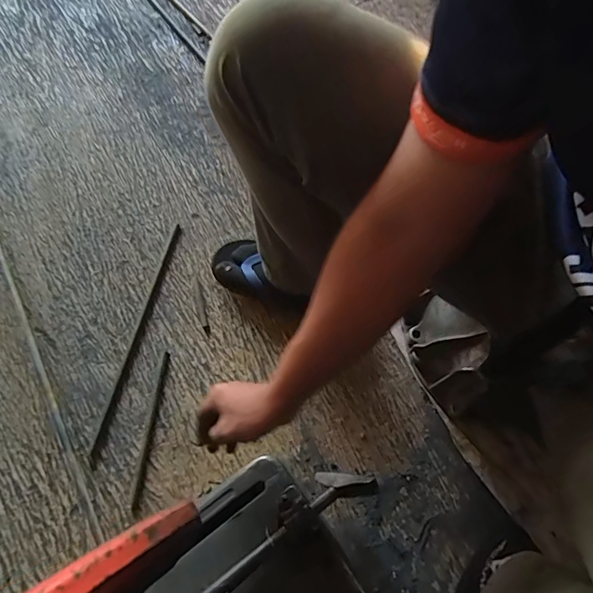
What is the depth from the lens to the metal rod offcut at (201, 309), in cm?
74.1
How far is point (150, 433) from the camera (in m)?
0.657
